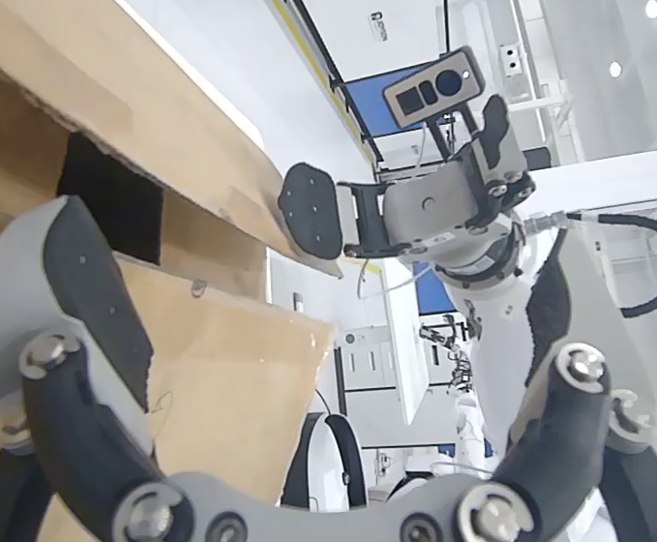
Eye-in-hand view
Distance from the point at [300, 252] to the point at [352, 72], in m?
about 3.95 m
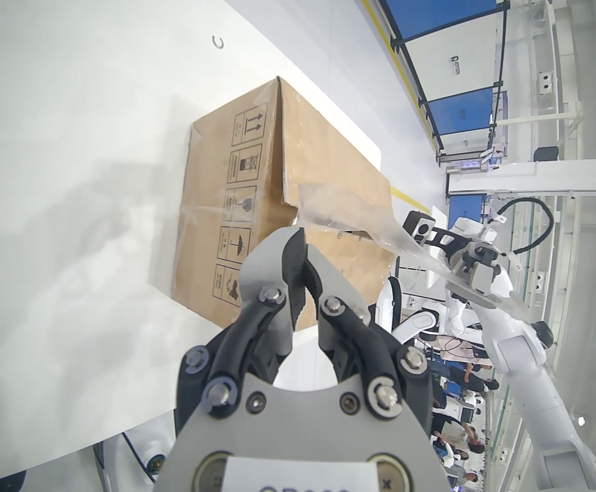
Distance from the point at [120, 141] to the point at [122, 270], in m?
about 0.14 m
